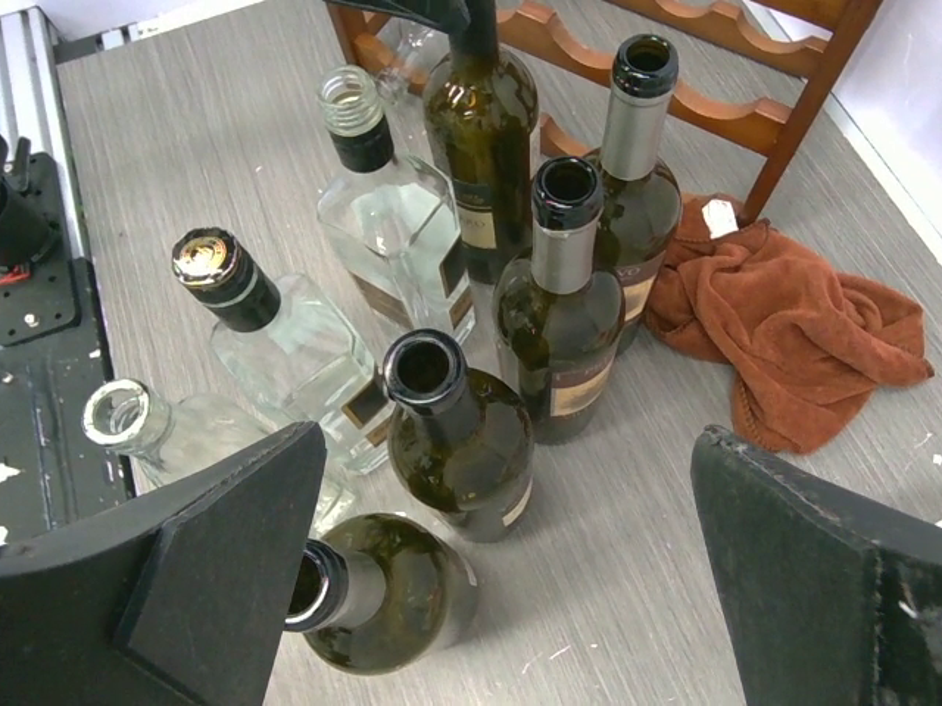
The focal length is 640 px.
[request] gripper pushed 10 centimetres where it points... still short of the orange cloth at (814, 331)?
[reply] yes
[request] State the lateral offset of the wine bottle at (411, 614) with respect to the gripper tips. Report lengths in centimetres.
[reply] left: 4.3 centimetres
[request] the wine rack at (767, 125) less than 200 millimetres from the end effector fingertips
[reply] no
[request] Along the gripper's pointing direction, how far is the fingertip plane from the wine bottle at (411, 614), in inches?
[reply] approx. 0.5 inches
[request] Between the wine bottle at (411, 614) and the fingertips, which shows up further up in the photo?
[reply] the fingertips
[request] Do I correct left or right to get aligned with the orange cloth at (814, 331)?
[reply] right
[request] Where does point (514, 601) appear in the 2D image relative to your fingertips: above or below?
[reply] below
